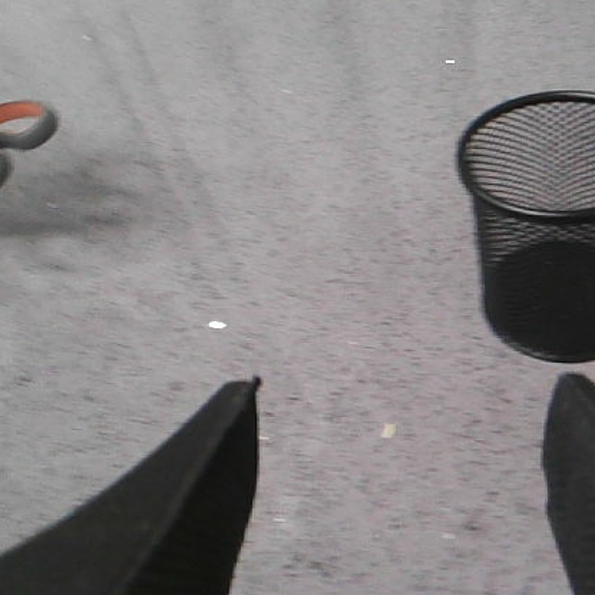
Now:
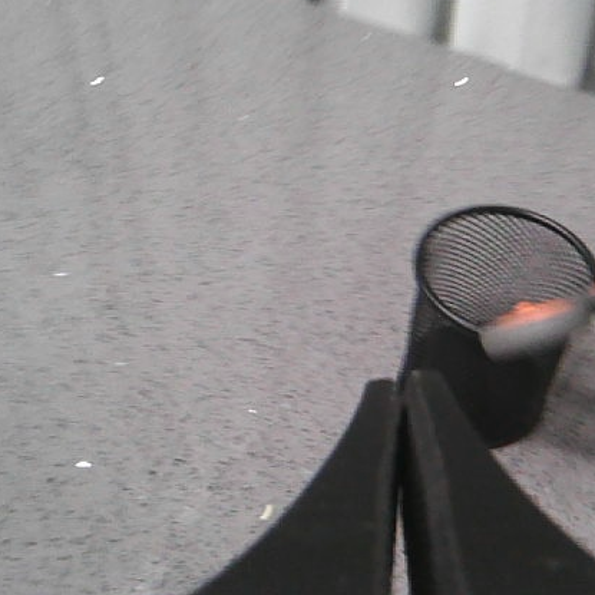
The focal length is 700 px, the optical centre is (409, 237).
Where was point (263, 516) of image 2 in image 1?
[384, 435]
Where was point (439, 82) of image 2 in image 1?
[470, 16]
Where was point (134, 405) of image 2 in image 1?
[236, 358]
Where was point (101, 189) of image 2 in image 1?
[165, 182]
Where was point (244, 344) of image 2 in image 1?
[331, 286]
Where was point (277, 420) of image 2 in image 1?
[378, 346]
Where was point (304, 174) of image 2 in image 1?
[356, 126]
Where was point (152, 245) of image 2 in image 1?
[223, 218]
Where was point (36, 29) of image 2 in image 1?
[78, 62]
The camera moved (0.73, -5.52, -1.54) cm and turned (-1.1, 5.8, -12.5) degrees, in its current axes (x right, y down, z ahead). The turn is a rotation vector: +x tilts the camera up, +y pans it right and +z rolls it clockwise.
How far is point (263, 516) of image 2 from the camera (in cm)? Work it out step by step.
Match in image 1: (384, 435)
Lens distortion: small
With the camera's turn undone = (384, 435) rotated by (1.1, -5.8, 12.5) degrees = (272, 405)
Disparity in y = 405 - 516 = -111 px
Pixels from centre = 405 - 237 = 168 px
Depth = (focal length · move down - pixels from centre · move ahead) / disparity = (700 · (-5.52) - 168 · (-1.54)) / (-111) = (-3864 - (-258.72)) / (-111) = -3605.28 / (-111) = 32.5 cm
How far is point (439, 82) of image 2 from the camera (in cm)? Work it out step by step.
Match in image 1: (470, 16)
Lens distortion: small
With the camera's turn undone = (470, 16) rotated by (1.1, -5.8, 12.5) degrees = (447, 14)
Disparity in y = 14 - 82 = -68 px
Pixels from centre = 14 - 237 = -223 px
Depth = (focal length · move down - pixels from centre · move ahead) / disparity = (700 · (-5.52) - (-223) · (-1.54)) / (-68) = (-3864 - 343.42) / (-68) = -4207.42 / (-68) = 61.9 cm
